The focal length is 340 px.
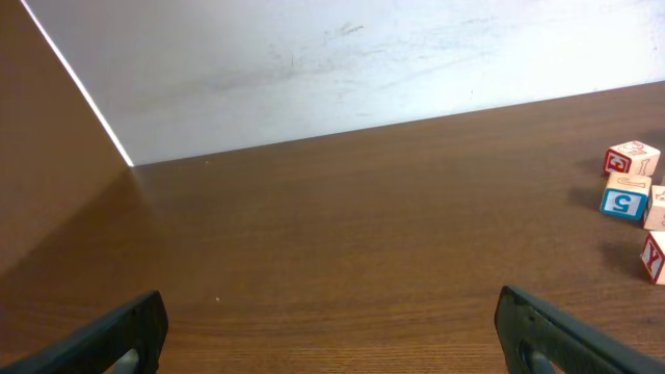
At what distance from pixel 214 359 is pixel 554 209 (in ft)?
1.173

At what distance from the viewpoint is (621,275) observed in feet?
0.881

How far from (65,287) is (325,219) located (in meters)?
0.333

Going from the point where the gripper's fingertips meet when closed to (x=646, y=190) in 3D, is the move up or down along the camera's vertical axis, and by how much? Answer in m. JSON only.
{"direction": "up", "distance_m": 0.031}

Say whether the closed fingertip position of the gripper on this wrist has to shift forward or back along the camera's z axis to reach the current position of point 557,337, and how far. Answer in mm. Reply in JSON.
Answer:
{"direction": "back", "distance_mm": 25}

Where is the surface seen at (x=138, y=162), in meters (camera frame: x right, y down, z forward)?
(-0.428, -0.055, 0.736)

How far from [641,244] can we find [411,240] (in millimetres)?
196

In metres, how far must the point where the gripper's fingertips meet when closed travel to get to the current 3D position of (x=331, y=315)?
0.216

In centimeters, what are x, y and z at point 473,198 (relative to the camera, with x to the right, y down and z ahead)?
(16.1, 1.3, 38.9)

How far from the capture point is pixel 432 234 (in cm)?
35.5

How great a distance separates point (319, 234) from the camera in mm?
395

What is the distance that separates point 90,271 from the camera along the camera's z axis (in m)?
0.429

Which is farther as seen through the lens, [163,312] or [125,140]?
[125,140]

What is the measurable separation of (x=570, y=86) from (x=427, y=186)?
0.345 meters

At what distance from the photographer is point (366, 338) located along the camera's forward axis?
271mm

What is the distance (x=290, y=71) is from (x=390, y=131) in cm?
20.5

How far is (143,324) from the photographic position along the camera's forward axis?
0.083m

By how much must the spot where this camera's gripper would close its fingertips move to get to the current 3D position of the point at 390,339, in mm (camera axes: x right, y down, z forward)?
(46, 86, 171)

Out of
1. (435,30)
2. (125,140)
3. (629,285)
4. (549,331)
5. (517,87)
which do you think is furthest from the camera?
(125,140)

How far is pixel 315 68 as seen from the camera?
0.585 m

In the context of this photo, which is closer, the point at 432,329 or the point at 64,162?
the point at 432,329

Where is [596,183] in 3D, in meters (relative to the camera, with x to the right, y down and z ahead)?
(0.289, -0.005, 0.366)

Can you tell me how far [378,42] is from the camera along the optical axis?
55.1cm

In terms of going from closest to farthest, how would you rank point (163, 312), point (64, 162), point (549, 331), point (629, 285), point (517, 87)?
point (549, 331) → point (163, 312) → point (629, 285) → point (517, 87) → point (64, 162)

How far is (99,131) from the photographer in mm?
679

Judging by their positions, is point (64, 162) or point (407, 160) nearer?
point (407, 160)

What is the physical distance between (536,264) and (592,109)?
13.81 inches
